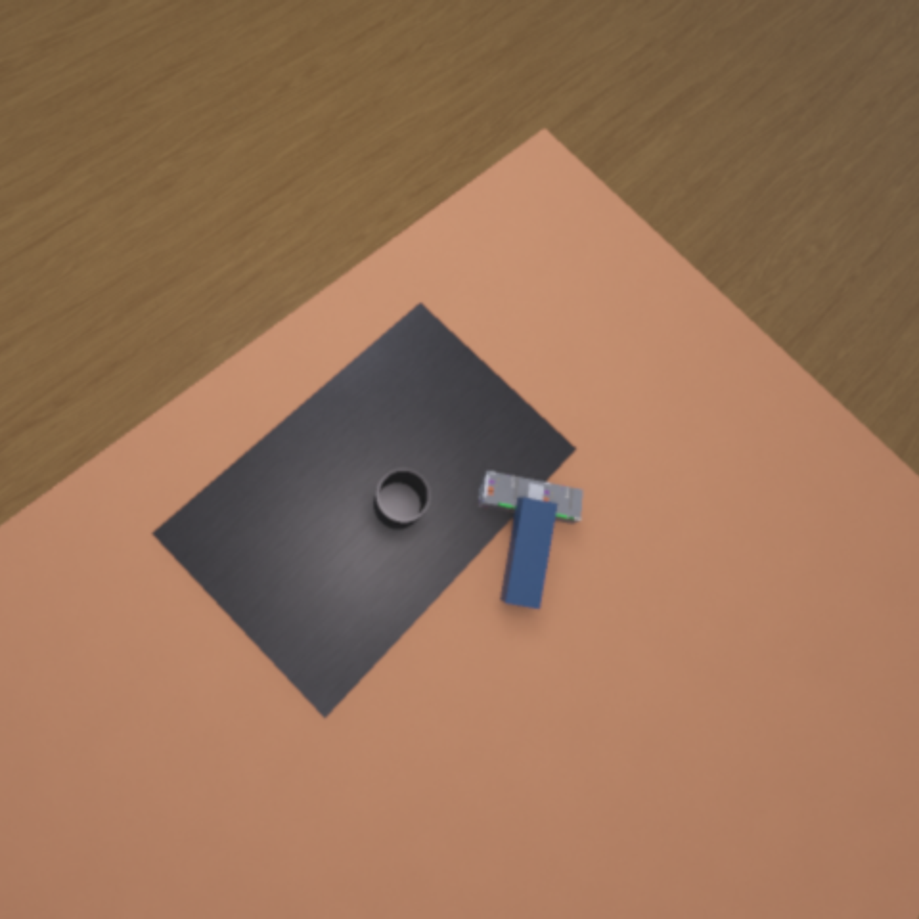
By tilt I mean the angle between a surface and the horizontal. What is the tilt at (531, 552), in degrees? 13
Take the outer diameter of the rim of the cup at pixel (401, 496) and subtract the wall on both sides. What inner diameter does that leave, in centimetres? 5.6
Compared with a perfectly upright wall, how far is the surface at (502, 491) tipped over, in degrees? 90
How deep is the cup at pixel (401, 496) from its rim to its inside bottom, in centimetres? 5.7
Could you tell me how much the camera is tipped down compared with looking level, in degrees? 70
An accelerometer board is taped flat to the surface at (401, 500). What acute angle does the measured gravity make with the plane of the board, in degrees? 90
